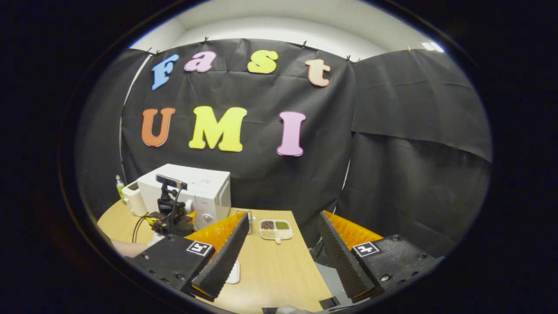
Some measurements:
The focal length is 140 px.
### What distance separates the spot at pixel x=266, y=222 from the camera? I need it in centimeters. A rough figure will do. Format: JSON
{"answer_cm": 64}

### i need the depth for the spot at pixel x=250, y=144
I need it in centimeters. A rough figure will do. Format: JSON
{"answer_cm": 85}

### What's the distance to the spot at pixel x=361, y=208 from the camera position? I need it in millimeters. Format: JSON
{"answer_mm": 764}

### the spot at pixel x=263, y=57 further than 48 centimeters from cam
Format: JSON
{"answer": true}

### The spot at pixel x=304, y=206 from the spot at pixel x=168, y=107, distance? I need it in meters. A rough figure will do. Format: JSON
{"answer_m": 1.24}

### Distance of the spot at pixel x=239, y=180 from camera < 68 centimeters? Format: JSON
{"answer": false}

